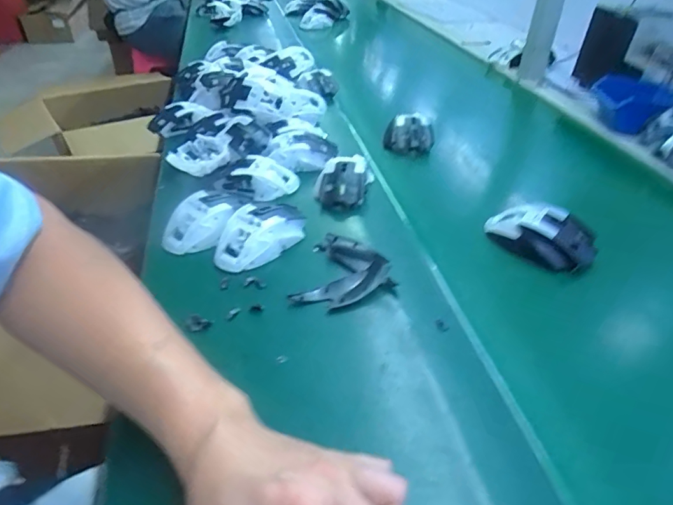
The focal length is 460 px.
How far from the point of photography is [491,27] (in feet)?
5.192

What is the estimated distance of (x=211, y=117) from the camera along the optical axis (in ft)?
2.425

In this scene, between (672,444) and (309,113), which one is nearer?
(309,113)

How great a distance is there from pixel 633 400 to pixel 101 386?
0.954m

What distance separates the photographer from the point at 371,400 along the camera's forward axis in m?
0.368

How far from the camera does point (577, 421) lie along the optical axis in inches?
39.33

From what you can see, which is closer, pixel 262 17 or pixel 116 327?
pixel 116 327

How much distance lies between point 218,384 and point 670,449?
0.954 metres

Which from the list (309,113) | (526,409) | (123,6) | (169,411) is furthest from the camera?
(123,6)

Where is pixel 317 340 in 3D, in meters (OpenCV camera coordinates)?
(-0.017, 0.080, 0.416)

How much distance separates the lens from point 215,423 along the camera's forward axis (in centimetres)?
28.7

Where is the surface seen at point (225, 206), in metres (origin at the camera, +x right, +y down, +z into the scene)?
(-0.129, -0.054, 0.530)

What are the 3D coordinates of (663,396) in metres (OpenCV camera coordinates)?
(0.609, 0.268, 0.850)

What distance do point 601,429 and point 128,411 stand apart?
0.993 metres

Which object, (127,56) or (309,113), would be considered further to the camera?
(127,56)

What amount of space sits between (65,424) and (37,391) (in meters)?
0.053

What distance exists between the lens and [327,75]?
0.876 m

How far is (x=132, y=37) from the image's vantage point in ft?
6.799

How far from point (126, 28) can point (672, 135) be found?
2.124 m

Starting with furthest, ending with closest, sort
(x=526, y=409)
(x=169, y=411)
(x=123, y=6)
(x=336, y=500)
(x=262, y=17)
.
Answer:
(x=123, y=6) > (x=262, y=17) > (x=526, y=409) > (x=169, y=411) > (x=336, y=500)

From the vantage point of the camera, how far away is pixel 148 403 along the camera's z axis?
30.8 centimetres

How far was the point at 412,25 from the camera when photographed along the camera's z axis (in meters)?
1.622

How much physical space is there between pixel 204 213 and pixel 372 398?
0.942ft
